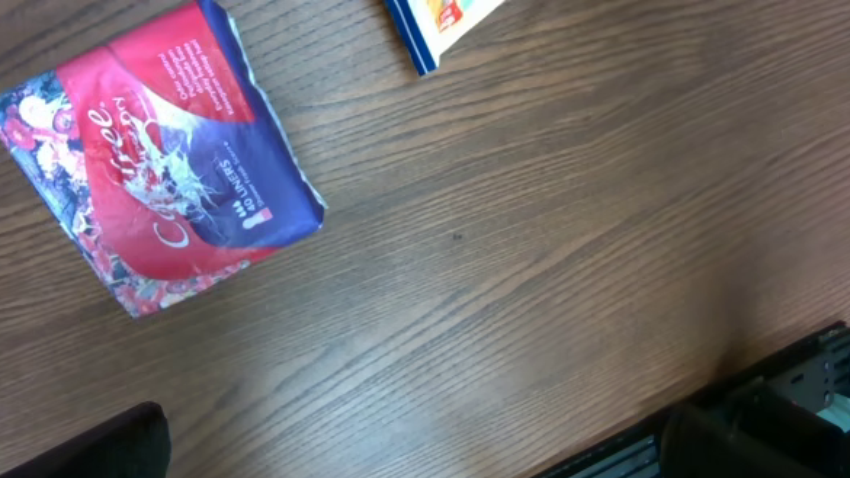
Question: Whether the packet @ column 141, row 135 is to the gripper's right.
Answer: No

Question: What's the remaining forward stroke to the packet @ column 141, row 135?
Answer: Around 163 mm to go.

